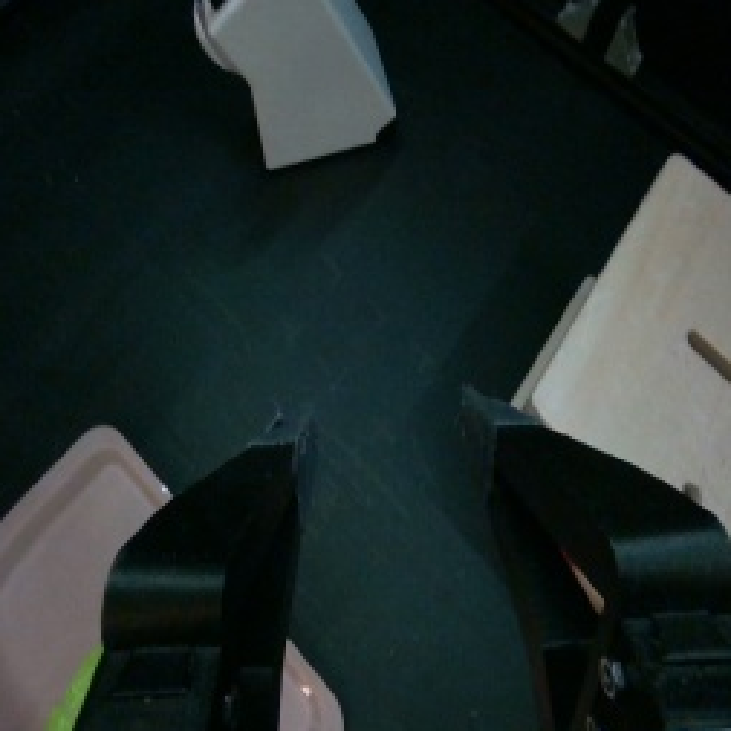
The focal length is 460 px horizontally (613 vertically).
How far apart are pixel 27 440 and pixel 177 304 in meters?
0.119

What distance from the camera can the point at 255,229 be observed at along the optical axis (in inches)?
13.46

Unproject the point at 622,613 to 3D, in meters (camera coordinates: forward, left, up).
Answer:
(0.070, -0.040, -0.029)

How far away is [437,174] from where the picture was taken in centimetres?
35.1

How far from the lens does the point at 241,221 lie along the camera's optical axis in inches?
13.56

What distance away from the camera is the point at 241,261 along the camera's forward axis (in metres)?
0.334

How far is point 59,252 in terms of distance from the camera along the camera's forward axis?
343 millimetres

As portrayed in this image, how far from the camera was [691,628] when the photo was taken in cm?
6.9

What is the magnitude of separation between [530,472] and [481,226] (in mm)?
261

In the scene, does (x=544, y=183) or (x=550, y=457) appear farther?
(x=544, y=183)

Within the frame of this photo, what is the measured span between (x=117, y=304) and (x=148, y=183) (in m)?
0.082

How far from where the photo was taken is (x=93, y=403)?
12.16 inches

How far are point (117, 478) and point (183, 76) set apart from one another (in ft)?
0.862

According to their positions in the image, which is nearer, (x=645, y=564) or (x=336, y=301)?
(x=645, y=564)

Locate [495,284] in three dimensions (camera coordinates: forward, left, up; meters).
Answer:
(0.323, -0.093, 0.043)

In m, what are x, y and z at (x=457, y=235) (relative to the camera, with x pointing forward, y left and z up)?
(0.334, -0.068, 0.072)

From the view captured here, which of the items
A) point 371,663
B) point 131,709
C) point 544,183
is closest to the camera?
point 131,709

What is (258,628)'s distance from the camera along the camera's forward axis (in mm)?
104

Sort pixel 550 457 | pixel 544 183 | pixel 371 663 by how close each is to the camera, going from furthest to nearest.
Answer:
pixel 544 183 → pixel 371 663 → pixel 550 457

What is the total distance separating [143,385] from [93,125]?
0.192m

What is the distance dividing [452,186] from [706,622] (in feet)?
1.008

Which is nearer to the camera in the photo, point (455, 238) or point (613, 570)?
point (613, 570)

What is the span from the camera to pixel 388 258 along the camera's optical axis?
0.331m
